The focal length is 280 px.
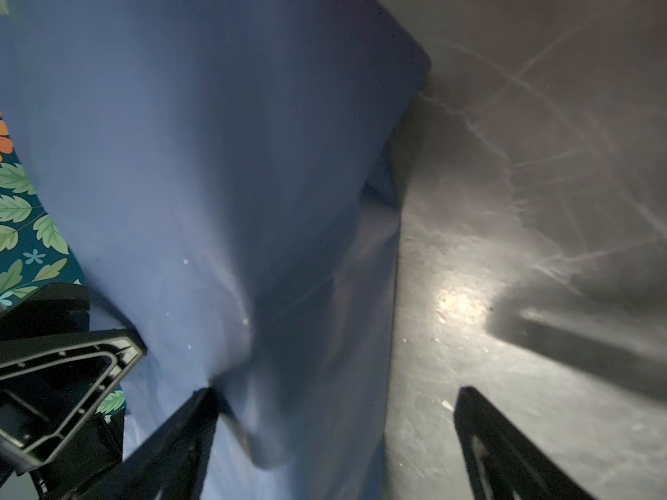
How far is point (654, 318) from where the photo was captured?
3.12 inches

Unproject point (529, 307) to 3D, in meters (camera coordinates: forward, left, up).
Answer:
(0.098, -0.069, -0.019)

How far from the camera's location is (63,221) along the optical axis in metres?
0.12

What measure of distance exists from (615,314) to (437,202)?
62 mm

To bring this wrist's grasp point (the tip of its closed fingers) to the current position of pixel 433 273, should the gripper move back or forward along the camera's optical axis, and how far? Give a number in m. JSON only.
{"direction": "forward", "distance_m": 0.020}

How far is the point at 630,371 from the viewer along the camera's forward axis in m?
0.09

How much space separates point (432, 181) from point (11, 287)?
0.77 m

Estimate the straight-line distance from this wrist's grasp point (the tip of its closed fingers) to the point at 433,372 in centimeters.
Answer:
5.9

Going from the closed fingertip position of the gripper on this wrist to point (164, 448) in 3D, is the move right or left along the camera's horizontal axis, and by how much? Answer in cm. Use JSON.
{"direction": "left", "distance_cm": 4.0}

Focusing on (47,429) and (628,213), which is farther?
(47,429)

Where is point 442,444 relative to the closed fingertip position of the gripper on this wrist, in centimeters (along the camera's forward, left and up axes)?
(4.6, -5.5, -4.4)

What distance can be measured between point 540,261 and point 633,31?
6.0 centimetres

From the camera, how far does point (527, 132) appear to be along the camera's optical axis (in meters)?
0.08

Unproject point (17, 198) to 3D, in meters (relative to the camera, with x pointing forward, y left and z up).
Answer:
(0.508, 0.572, 0.088)

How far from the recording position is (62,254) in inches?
22.55

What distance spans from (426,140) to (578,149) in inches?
1.72

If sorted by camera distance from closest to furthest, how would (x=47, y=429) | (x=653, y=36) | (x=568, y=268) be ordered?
1. (x=653, y=36)
2. (x=568, y=268)
3. (x=47, y=429)

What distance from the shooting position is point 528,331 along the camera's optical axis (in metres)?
0.10

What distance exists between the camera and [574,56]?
72 mm

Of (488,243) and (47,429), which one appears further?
(47,429)

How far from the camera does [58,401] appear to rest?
6.02 inches

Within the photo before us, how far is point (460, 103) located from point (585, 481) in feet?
0.45

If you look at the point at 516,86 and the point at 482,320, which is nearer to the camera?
the point at 516,86

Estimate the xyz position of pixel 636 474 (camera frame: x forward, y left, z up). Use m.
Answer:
(0.095, -0.102, -0.071)

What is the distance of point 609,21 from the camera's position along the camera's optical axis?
6.6 cm

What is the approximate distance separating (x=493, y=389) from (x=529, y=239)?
0.205ft

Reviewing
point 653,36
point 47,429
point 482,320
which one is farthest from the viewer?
point 47,429
